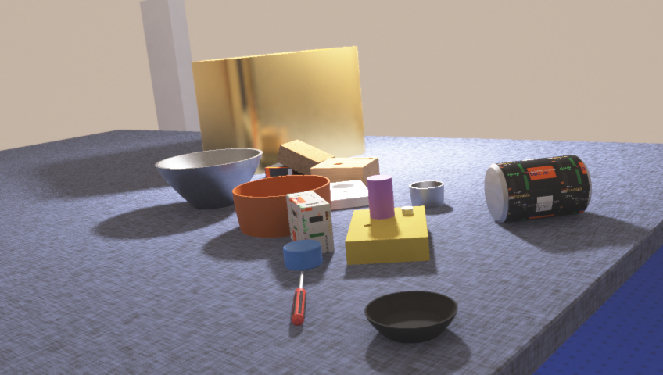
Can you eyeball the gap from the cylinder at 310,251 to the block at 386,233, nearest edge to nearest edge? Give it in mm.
~28 millimeters.
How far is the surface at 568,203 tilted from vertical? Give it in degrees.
~23 deg.
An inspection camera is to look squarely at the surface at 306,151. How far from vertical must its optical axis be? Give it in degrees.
~22 deg.
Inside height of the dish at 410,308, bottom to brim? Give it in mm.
~14 millimeters.
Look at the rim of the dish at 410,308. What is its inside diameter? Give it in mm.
~73 millimeters.
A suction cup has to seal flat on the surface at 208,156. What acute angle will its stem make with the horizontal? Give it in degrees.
~23 deg.
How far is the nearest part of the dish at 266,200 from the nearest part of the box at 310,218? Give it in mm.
~6 millimeters.
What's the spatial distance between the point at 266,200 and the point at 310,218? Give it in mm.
~101 millimeters.
